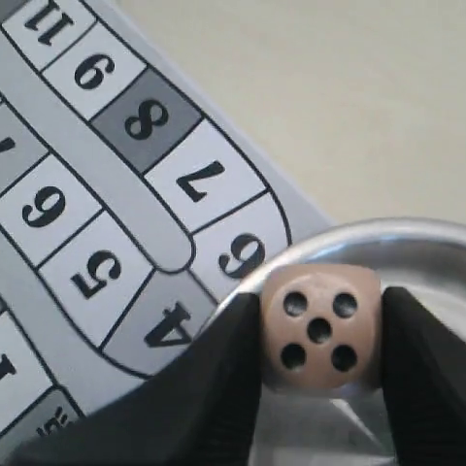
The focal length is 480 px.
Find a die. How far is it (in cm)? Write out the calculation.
Pixel: (319, 308)
Endpoints: (320, 264), (320, 395)
Apparent size = 395 − 264 = 131 px
Physical size ≈ 3.1 cm
Distance from the camera = focal length × physical size ÷ apparent size = 480 × 3.1 ÷ 131 = 11.4 cm
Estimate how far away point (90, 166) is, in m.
0.257
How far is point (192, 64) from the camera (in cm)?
26.6
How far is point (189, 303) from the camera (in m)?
0.233
